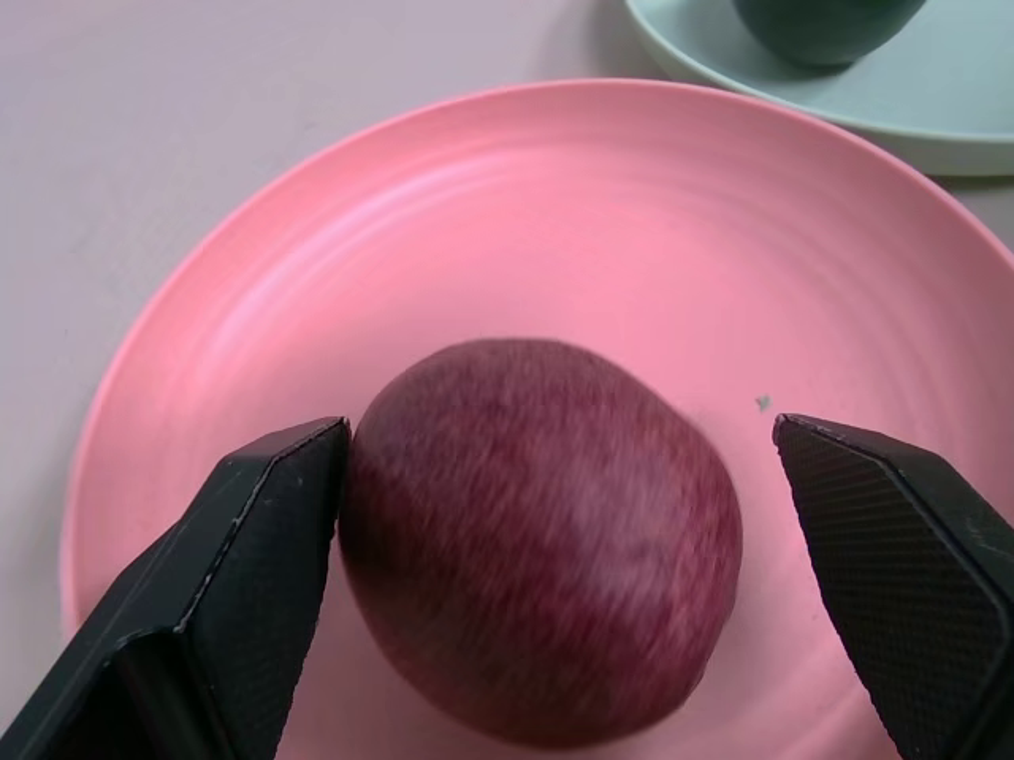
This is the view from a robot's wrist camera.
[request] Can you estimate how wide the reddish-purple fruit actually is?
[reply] Approx. 0.056 m.
